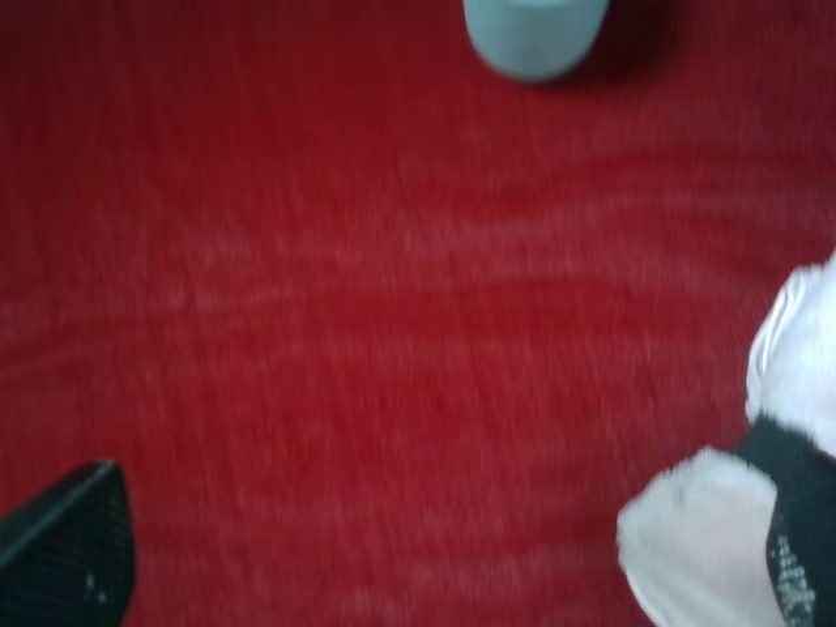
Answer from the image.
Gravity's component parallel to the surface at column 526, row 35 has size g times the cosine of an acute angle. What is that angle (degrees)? About 6 degrees.
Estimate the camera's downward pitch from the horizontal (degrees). About 84 degrees.
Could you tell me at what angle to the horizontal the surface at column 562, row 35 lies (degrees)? About 83 degrees.
